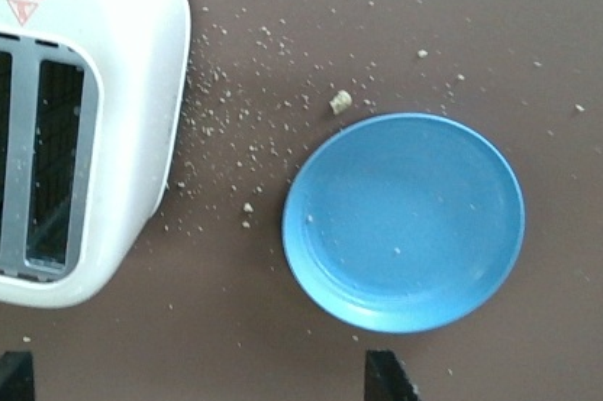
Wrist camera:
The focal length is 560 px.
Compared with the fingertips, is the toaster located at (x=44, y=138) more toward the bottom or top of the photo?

top

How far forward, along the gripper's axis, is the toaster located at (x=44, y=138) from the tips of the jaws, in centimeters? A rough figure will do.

17

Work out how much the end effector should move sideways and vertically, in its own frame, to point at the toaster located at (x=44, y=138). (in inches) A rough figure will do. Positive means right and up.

-4, 2

